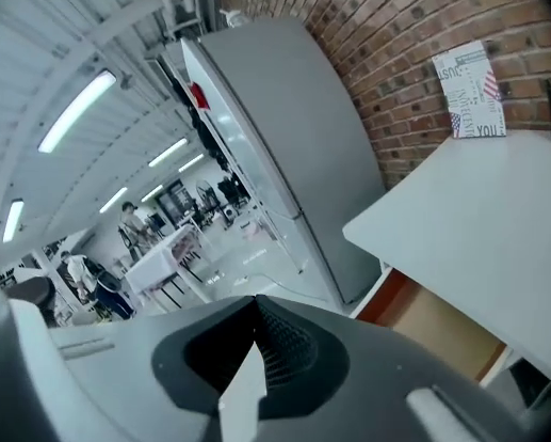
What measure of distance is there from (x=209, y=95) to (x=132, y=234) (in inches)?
102.48

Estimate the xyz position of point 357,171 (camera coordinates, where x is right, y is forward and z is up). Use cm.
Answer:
(37.8, 68.8, 22.3)

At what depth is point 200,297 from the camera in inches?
55.12

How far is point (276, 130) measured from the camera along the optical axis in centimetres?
54.1

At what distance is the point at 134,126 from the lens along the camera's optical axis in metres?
2.002

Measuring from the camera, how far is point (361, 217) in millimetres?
319

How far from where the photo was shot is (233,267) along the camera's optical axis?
196.5cm

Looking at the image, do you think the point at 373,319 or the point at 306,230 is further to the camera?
the point at 306,230

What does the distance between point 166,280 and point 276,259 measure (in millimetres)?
1249

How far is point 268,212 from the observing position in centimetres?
109.3

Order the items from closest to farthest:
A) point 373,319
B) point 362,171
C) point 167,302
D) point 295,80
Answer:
point 373,319 < point 295,80 < point 362,171 < point 167,302

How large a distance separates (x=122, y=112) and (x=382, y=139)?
10.674ft

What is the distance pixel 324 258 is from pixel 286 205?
1.045ft

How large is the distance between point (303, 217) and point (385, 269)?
37.0 cm

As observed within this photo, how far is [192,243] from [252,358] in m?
1.539

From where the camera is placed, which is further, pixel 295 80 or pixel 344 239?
pixel 344 239

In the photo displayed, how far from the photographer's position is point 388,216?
278 mm

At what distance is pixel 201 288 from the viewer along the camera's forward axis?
186.0 cm

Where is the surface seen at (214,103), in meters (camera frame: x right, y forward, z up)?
(-0.242, 0.548, 0.494)

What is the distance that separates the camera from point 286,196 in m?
0.611

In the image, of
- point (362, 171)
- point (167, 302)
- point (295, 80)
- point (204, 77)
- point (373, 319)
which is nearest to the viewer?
point (373, 319)

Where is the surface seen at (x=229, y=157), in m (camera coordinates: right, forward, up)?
(-0.301, 0.999, 0.426)
